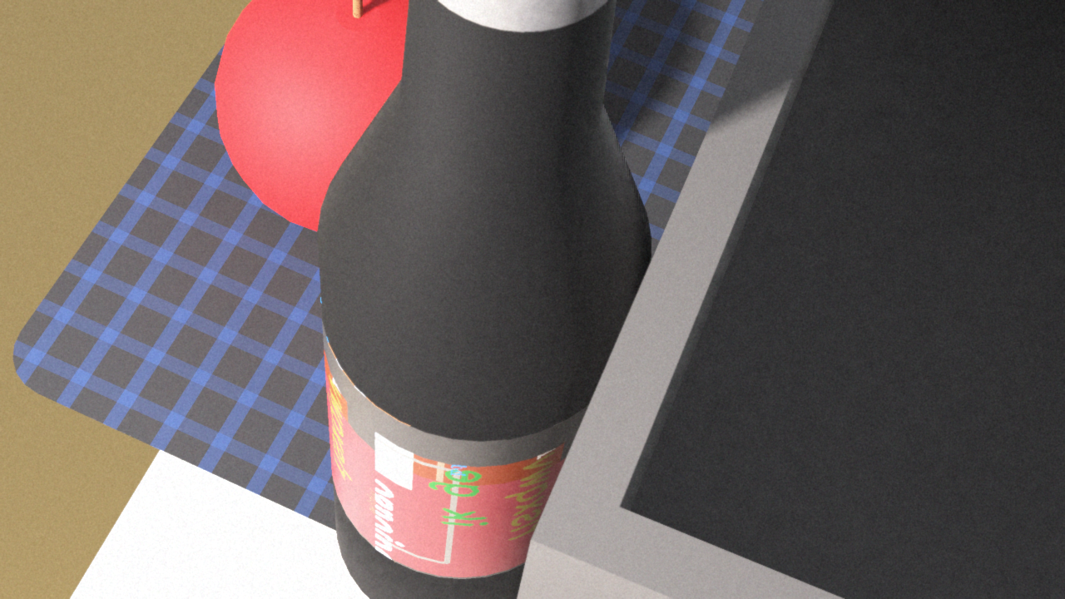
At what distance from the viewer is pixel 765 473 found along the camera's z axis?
1.356 feet

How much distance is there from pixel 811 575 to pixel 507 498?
4.67 inches

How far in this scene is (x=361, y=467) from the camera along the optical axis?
0.322m

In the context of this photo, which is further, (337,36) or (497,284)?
(337,36)

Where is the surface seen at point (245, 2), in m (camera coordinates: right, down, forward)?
(-0.278, -0.288, 1.531)

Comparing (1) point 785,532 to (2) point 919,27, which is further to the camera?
(2) point 919,27

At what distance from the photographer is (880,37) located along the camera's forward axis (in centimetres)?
48.9

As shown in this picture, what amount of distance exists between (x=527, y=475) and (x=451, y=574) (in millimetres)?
54

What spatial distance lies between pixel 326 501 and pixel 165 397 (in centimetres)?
5.2

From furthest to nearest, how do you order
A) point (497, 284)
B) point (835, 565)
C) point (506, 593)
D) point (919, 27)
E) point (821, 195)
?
point (919, 27)
point (821, 195)
point (835, 565)
point (506, 593)
point (497, 284)

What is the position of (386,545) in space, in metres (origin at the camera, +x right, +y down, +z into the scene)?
(-0.032, 0.054, 0.348)

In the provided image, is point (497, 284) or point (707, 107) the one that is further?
point (707, 107)

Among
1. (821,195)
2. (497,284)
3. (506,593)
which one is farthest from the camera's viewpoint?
(821,195)

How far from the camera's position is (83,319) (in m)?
0.421

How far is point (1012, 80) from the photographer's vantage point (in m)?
0.485

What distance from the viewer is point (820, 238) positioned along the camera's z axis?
45.1 centimetres

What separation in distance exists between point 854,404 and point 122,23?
1.216 m

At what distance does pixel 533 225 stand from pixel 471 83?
3.3 cm

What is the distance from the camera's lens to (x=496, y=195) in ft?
0.793

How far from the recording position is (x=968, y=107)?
0.479m

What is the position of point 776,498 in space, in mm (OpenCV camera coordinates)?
(63, 52, 410)

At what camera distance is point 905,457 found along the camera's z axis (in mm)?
419

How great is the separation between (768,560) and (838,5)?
0.613ft
